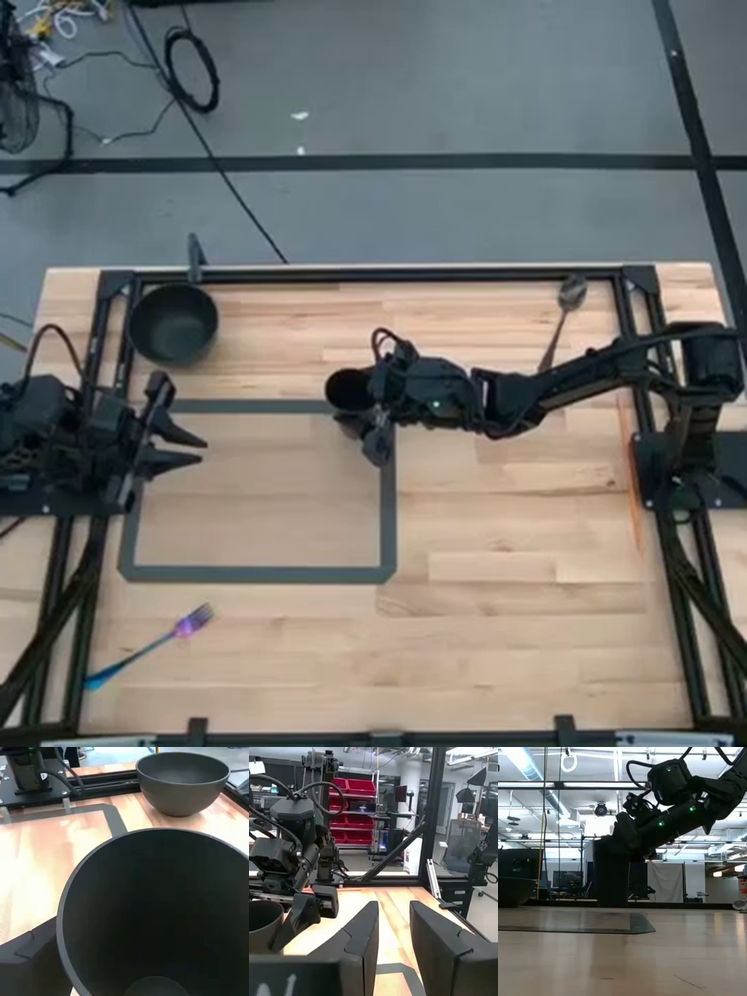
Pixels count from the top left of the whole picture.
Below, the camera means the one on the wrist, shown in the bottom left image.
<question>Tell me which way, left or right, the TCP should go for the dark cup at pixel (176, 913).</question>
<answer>Right</answer>
